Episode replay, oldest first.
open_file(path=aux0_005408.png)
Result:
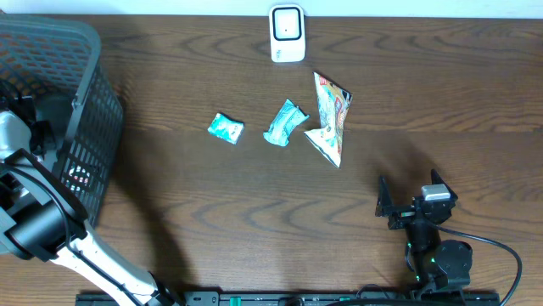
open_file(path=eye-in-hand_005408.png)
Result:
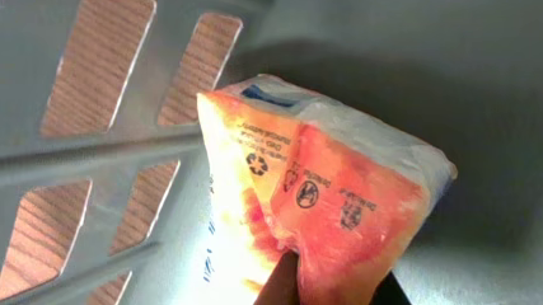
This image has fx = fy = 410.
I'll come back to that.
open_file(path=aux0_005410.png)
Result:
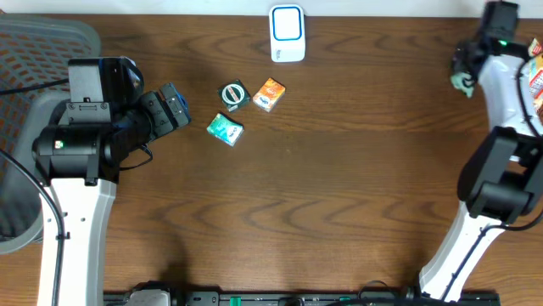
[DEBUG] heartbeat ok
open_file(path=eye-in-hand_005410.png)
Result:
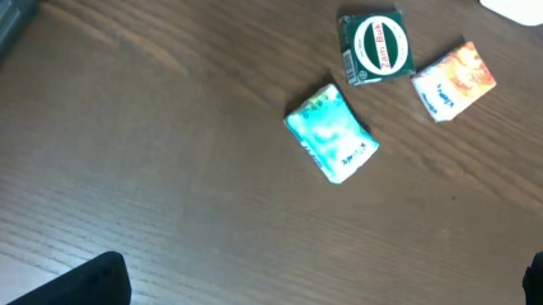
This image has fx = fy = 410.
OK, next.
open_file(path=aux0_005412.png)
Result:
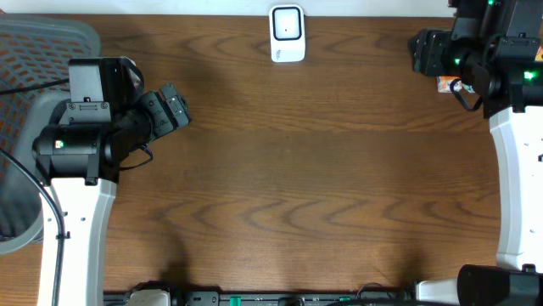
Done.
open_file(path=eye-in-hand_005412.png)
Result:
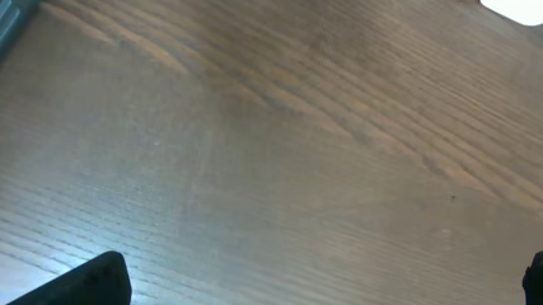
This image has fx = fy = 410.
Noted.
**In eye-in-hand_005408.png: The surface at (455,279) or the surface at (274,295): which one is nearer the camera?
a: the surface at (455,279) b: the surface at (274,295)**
b

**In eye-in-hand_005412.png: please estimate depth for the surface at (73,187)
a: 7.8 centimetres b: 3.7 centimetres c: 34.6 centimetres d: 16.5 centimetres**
c

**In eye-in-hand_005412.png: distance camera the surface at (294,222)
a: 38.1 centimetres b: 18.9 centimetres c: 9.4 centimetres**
a

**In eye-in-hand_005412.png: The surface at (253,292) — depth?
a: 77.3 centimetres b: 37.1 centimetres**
b

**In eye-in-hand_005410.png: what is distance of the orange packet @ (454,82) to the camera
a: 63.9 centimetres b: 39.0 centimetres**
b

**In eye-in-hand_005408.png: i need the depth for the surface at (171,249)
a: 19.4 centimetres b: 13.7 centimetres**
b

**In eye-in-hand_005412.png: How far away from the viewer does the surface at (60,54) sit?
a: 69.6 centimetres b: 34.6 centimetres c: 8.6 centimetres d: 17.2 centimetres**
b

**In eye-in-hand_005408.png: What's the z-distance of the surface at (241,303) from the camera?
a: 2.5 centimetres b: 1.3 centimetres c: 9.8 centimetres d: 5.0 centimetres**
c

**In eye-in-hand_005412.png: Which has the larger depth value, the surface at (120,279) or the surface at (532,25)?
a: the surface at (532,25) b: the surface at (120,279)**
a

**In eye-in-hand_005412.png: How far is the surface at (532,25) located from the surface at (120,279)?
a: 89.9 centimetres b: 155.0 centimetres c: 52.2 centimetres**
c

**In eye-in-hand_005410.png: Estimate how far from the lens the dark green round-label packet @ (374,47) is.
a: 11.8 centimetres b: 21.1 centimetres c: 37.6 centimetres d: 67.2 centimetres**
c

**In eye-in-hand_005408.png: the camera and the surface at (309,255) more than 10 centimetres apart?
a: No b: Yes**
a

